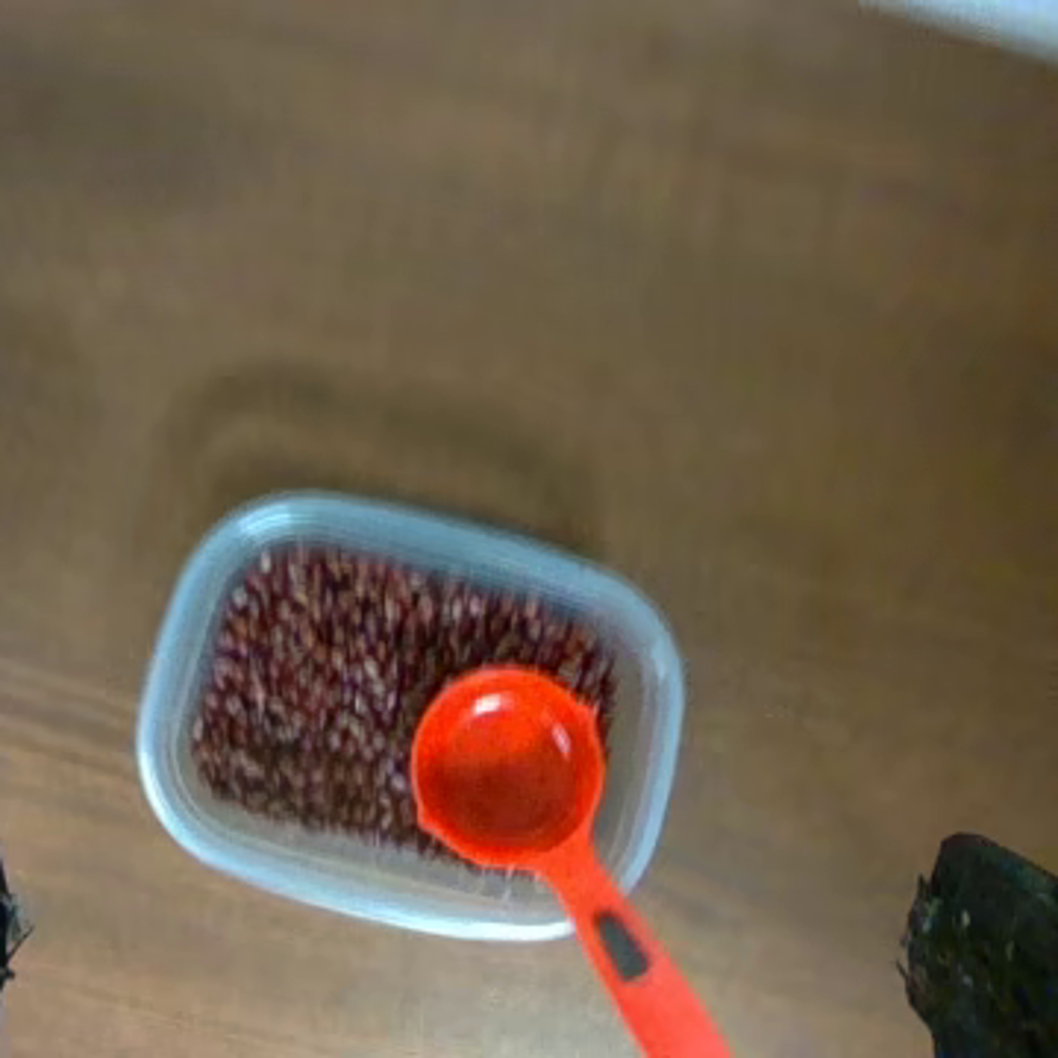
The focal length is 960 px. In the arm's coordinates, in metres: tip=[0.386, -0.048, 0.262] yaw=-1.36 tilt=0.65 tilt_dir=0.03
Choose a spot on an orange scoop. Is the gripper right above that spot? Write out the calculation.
Orange scoop: at (504, 753)
Going straight down, the gripper lands at: (385, 774)
Offset right in the picture ≈ 0.037 m
Offset up in the picture ≈ 0.007 m
Picture right, in the arm's axes = (cos(yaw), sin(yaw)) = (cos(-1.36), sin(-1.36)) = (0.209, -0.978)
Picture up, in the arm's axes = (-sin(yaw), cos(yaw)) = (0.978, 0.209)
Move = offset right × picture right + offset up × picture up = 0.037 × (0.209, -0.978) + 0.007 × (0.978, 0.209) = (0.015, -0.035) m
New position = tip + move = (0.386, -0.048) + (0.015, -0.035) = (0.401, -0.083) m
Length of the move = √(0.015² + (-0.035)²) = 0.038 m
Lined up (within 0.02 m)? 0.038 ≥ 0.02, so no
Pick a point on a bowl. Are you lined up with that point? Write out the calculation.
Bowl: at (380, 883)
Going straight down, the gripper lands at: (385, 774)
Offset right in the picture ≈ -0.002 m
Offset up in the picture ≈ -0.031 m
Picture right, in the arm's axes = (cos(yaw), sin(yaw)) = (cos(-1.36), sin(-1.36)) = (0.209, -0.978)
Picture up, in the arm's axes = (-sin(yaw), cos(yaw)) = (0.978, 0.209)
Move = offset right × picture right + offset up × picture up = -0.002 × (0.209, -0.978) + (-0.031) × (0.978, 0.209) = (-0.031, -0.005) m
New position = tip + move = (0.386, -0.048) + (-0.031, -0.005) = (0.355, -0.053) m
Length of the move = √((-0.031)² + (-0.005)²) = 0.031 m
Lined up (within 0.02 m)? 0.031 ≥ 0.02, so no
